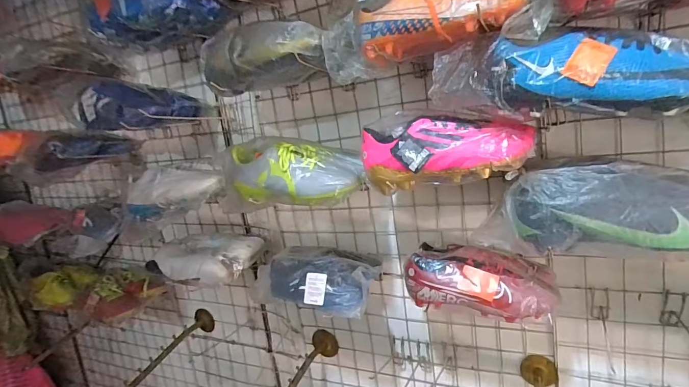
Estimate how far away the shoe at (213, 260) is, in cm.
82.0
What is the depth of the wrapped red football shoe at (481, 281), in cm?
60.0
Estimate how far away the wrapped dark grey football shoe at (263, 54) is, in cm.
60.2
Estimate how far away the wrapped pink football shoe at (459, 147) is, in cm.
54.6
